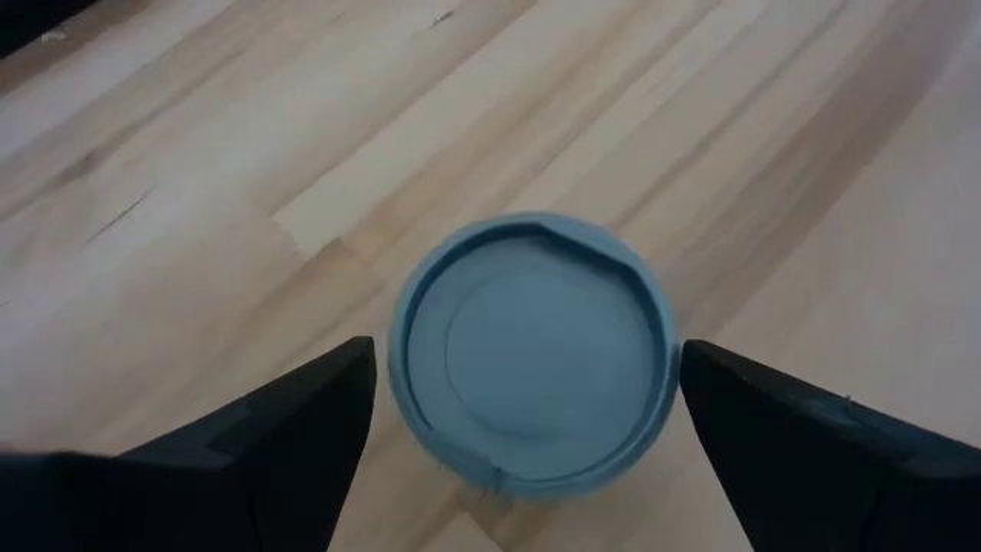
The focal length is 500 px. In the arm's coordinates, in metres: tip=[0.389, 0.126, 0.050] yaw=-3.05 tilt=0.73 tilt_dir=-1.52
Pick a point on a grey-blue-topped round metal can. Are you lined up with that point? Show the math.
Grey-blue-topped round metal can: pixel (534, 353)
Spot straight below the gripper: (540, 369)
Error right in the image ≈ -0.002 m
Error up in the image ≈ 0.003 m
Image right, in the arm's axes = (cos(yaw), sin(yaw)) = (cos(-3.05), sin(-3.05)) = (-0.996, -0.091)
Image up, in the arm's axes = (-sin(yaw), cos(yaw)) = (0.091, -0.996)
Move = error right · image right + error up · image up = -0.002 · (-0.996, -0.091) + 0.003 · (0.091, -0.996) = (0.002, -0.003) m
New position = tip + move = (0.389, 0.126) + (0.002, -0.003) = (0.391, 0.123) m
Length of the move = √(0.002² + (-0.003)²) = 0.004 m
Lined up (within 0.02 m)? 0.004 < 0.02, so yes
